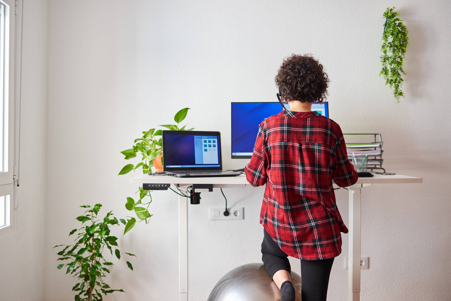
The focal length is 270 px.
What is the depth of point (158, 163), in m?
1.683
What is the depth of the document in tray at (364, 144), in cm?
160.0
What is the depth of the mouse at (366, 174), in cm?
141.1
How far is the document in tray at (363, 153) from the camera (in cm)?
157.2
